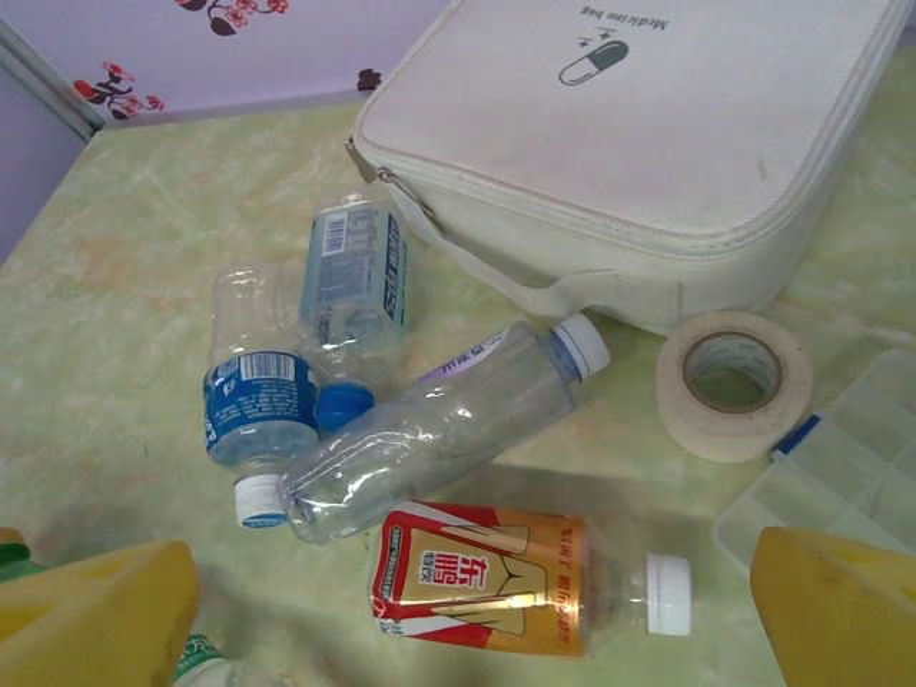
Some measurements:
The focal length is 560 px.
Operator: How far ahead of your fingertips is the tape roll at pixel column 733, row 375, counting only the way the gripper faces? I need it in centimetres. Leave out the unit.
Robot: 18.5
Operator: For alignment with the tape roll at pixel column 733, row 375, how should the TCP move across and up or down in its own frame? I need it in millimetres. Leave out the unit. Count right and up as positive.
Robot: (138, -63)
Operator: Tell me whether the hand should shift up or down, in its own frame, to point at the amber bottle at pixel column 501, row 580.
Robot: down
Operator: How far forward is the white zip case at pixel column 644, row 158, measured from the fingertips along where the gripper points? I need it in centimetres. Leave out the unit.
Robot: 20.3
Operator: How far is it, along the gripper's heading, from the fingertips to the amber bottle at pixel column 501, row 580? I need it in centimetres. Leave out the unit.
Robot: 9.5
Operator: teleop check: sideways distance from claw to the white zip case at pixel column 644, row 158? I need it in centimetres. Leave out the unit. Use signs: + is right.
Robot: 8.4
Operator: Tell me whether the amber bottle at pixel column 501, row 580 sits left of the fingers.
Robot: No
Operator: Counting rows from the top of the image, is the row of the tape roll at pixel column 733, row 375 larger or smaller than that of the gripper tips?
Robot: Smaller
